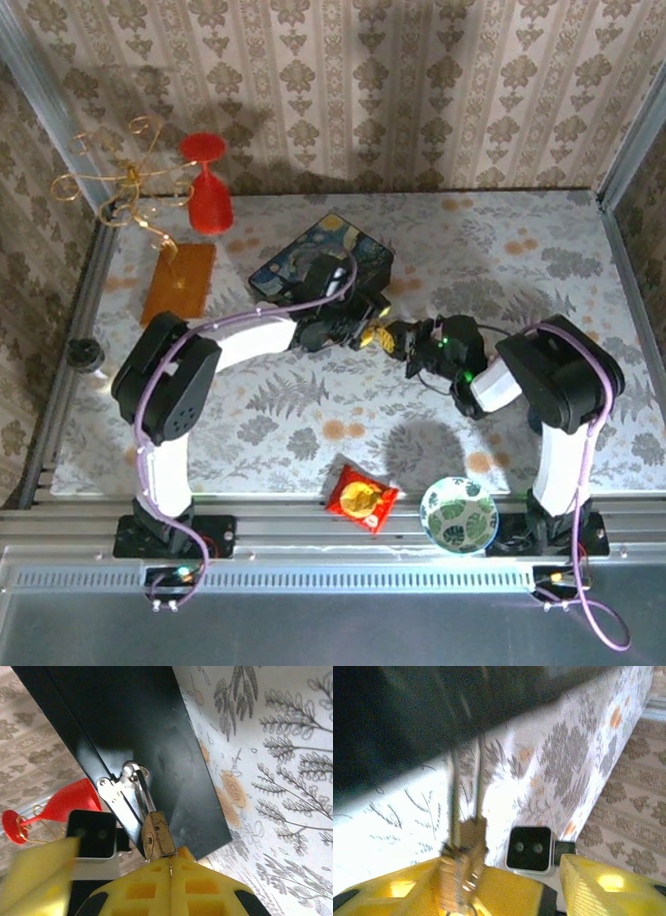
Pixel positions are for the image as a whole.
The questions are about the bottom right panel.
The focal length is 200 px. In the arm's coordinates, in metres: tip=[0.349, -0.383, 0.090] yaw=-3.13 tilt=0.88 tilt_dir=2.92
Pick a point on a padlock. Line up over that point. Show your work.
Padlock: pixel (529, 848)
Going straight down, the gripper lands at: (421, 804)
Error right in the picture ≈ 0.063 m
Error up in the picture ≈ -0.069 m
Picture right, in the arm's axes = (cos(yaw), sin(yaw)) = (cos(-3.13), sin(-3.13)) = (-1.000, -0.012)
Picture up, in the arm's axes = (-sin(yaw), cos(yaw)) = (0.012, -1.000)
Move = error right · picture right + error up · picture up = 0.063 · (-1.000, -0.012) + (-0.069) · (0.012, -1.000) = (-0.064, 0.068) m
New position = tip + move = (0.349, -0.383) + (-0.064, 0.068) = (0.285, -0.315) m
Length of the move = √((-0.064)² + 0.068²) = 0.093 m
Lined up before the move (within 0.02 m)? 0.093 ≥ 0.02, so no
